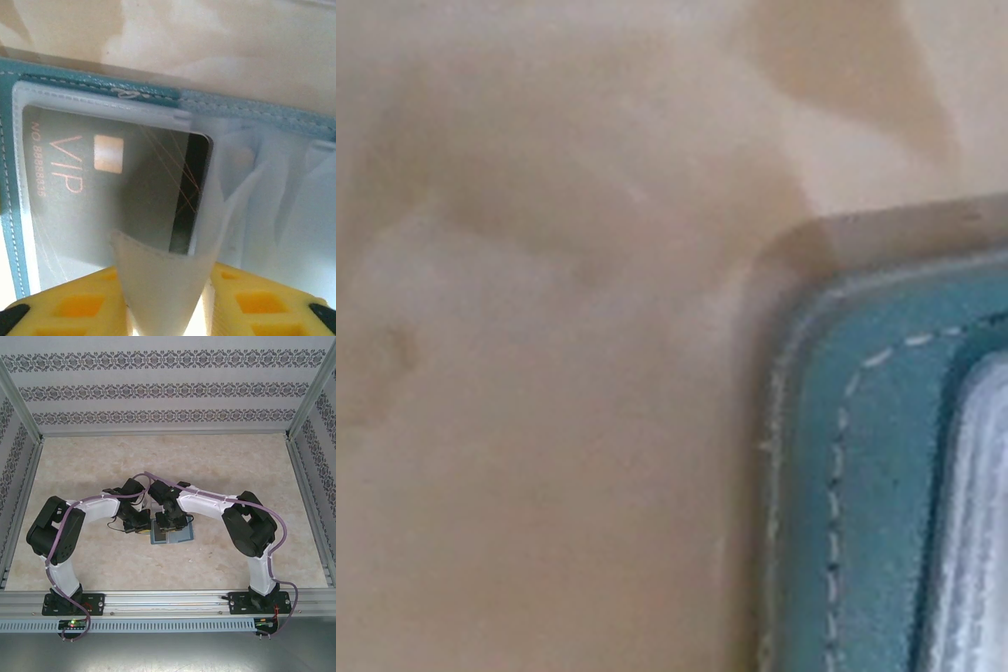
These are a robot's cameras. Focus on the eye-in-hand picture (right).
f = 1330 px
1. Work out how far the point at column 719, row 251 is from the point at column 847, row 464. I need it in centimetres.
1.5 cm.
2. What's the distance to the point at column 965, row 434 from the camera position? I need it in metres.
0.077 m.
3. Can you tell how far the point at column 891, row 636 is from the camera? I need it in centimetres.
8.3 cm.
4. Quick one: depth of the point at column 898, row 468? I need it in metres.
0.078 m.
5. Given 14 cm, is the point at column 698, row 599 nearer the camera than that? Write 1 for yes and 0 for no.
1
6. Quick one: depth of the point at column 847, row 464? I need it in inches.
3.0 in.
